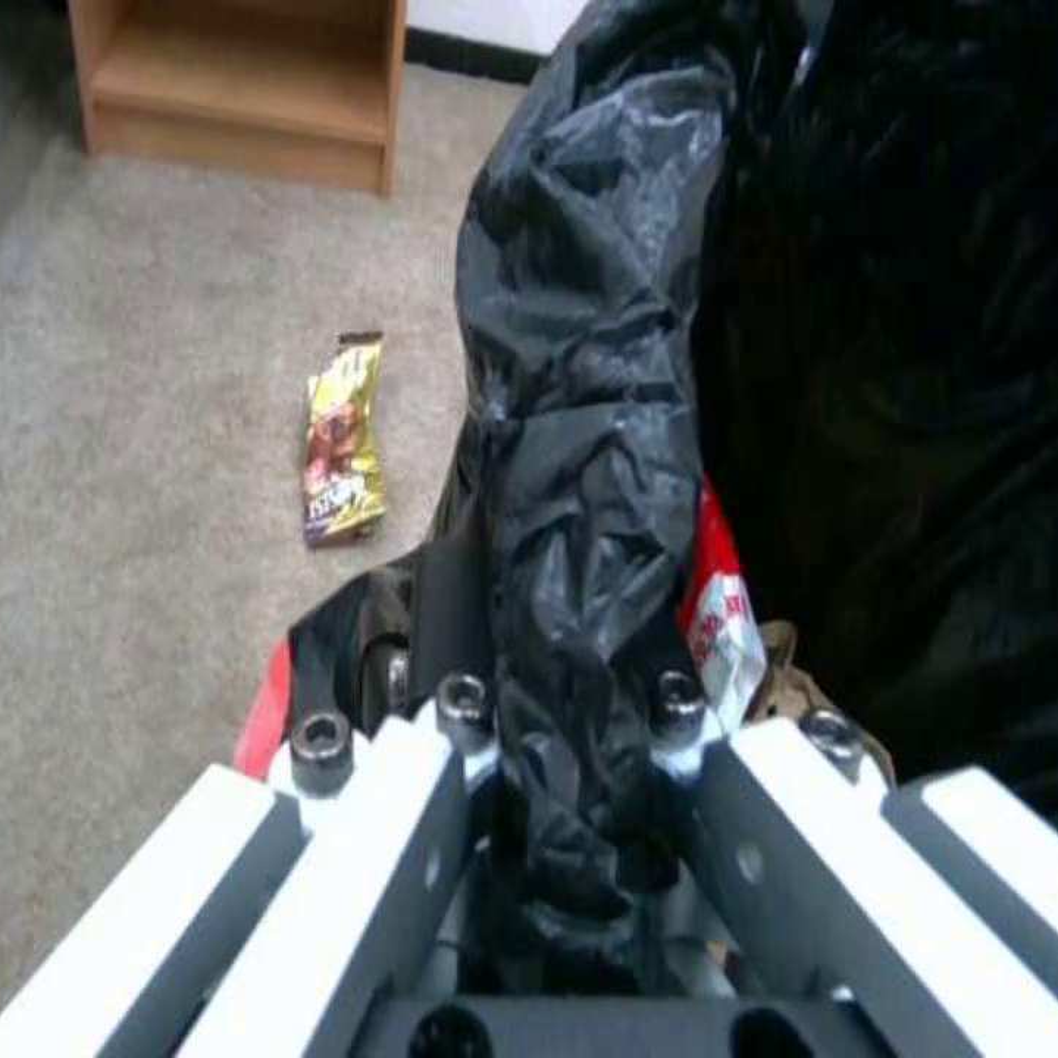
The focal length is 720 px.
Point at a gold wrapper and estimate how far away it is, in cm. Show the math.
Location: (343, 440)
Edges: (340, 340), (344, 538)
Size in the image = sqrt((344 - 340)^2 + (538 - 340)^2) = 198 px
Actual size: about 18.6 cm
Depth = focal length * actual size / size in the image = 720 * 18.6 / 198 = 67.6 cm
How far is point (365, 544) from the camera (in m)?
0.637
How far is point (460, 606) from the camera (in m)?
0.111
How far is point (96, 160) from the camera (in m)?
0.884
